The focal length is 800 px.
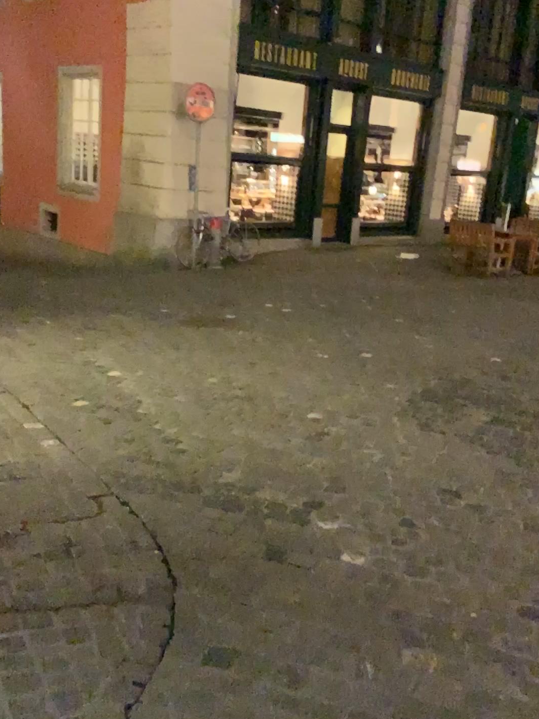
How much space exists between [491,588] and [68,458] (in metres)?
2.00

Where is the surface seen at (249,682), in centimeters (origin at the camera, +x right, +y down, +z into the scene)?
(-5, 86, 212)

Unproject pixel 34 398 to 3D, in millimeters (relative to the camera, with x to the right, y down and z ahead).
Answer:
(-1364, 228, 4686)

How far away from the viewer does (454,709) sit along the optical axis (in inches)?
80.9

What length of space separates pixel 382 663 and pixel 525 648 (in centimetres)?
46

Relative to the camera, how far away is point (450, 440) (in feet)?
14.2

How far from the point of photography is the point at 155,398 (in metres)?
4.85

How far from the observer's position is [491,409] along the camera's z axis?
493 cm

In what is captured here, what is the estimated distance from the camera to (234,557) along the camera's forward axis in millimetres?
2843

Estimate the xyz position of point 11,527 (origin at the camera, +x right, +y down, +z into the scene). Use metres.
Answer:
(-0.93, 0.61, 2.92)

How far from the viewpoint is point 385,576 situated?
276 centimetres

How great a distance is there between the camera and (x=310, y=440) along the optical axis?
4234 millimetres

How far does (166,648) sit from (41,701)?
39 centimetres

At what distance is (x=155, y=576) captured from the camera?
2.66m

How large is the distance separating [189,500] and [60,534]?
0.61m

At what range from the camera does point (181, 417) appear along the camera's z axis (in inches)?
178
